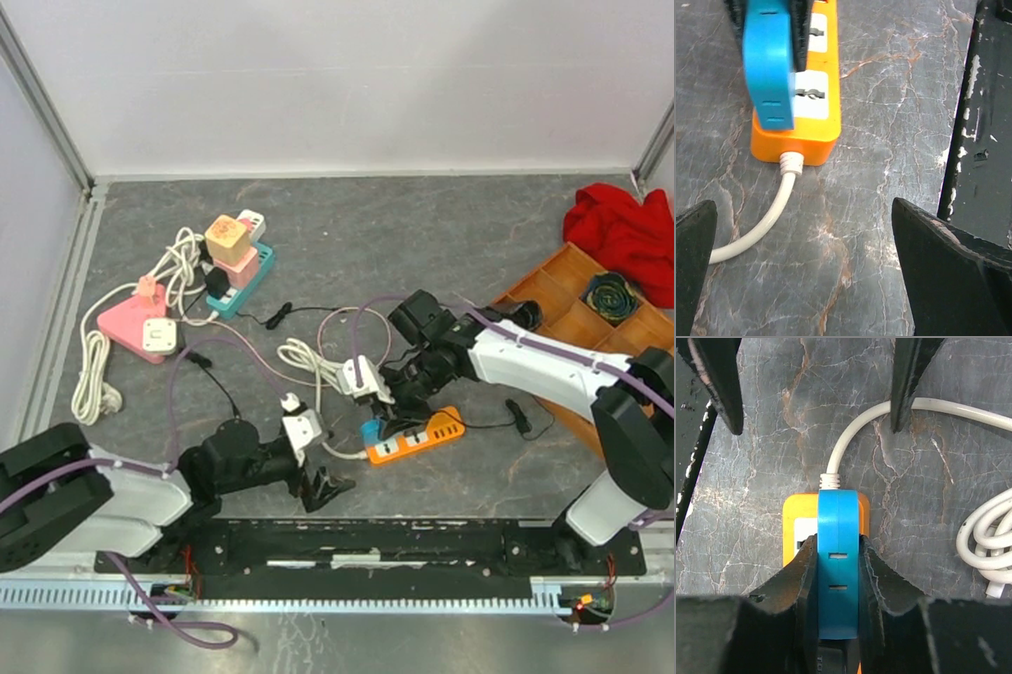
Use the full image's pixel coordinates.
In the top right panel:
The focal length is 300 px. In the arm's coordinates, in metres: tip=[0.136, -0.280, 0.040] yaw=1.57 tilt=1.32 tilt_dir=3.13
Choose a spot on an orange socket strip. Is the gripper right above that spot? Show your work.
Orange socket strip: pixel (815, 134)
Spot straight below the gripper: (800, 223)
Gap right in the image ≈ 0.006 m
Gap up in the image ≈ 0.039 m
Image right, in the arm's axes = (cos(yaw), sin(yaw)) = (cos(1.57), sin(1.57)) = (0.001, 1.000)
Image up, in the arm's axes = (-sin(yaw), cos(yaw)) = (-1.000, 0.001)
Move = gap right * image right + gap up * image up = 0.006 * (0.001, 1.000) + 0.039 * (-1.000, 0.001) = (-0.039, 0.006) m
Target = tip + move = (0.136, -0.280) + (-0.039, 0.006) = (0.097, -0.274) m
Length of the move = sqrt((-0.039)^2 + 0.006^2) = 0.039 m
Lined up (within 0.02 m)? 0.039 >= 0.02, so no
